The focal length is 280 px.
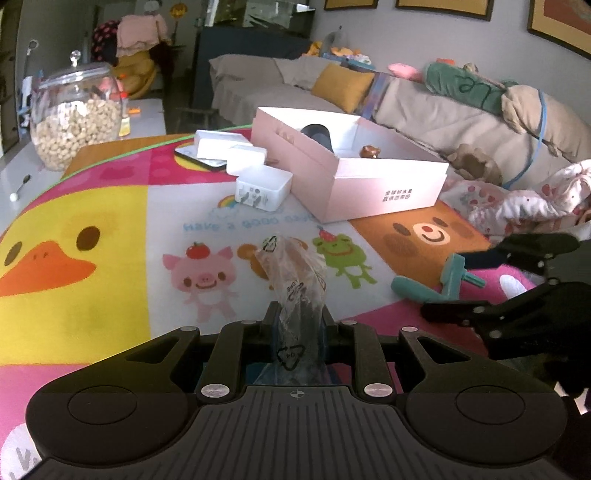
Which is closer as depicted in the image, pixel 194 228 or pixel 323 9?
pixel 194 228

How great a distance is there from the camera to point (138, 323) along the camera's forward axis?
14.3 centimetres

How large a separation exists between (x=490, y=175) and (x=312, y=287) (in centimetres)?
83.7

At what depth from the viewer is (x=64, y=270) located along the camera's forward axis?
150 millimetres

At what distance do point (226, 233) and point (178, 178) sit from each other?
0.115 meters

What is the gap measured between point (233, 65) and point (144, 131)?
1419 millimetres

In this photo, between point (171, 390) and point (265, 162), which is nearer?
point (171, 390)

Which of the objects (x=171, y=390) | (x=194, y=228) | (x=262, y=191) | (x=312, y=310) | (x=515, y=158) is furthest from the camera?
(x=515, y=158)

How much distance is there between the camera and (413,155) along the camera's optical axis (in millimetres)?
365

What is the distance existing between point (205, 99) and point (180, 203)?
82.54 inches

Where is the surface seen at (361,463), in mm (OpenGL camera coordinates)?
(12, -40, -37)

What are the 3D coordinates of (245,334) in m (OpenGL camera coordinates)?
(-0.019, -0.033, -0.096)

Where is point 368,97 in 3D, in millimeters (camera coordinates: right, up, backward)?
(376, 768, -1272)

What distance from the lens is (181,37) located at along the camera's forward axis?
3045mm

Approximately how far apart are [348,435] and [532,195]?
0.538 metres

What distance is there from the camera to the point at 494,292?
0.738ft

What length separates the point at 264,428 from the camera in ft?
0.156

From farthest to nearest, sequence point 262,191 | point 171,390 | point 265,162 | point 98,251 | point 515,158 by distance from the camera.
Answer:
1. point 515,158
2. point 265,162
3. point 262,191
4. point 98,251
5. point 171,390

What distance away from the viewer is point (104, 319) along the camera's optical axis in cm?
13.7

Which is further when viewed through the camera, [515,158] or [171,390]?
[515,158]

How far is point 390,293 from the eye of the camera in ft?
0.684

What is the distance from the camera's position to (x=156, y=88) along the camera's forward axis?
2972mm

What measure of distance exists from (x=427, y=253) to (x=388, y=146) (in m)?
0.216
